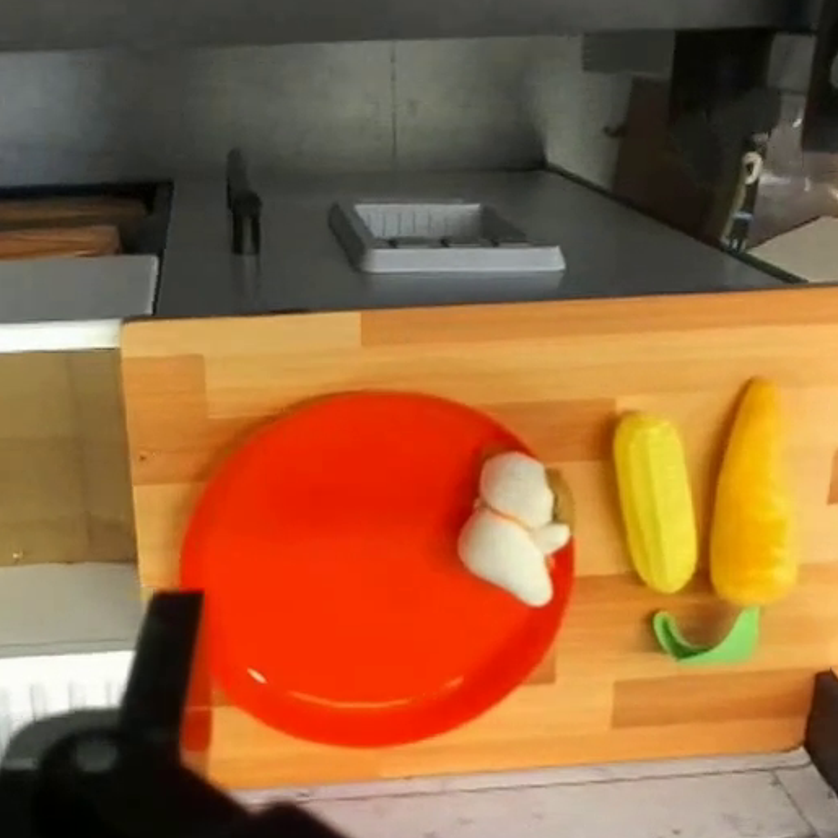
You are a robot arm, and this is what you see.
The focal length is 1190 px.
The real-world width of the plate seen at (336, 562) is close to 19 centimetres.
As far as I can tell, the wooden table seen at (256, 357) is 53 centimetres from the camera.
In the real scene, the wooden table seen at (256, 357) and the plate seen at (336, 562) are separated by 11 centimetres, point to point.
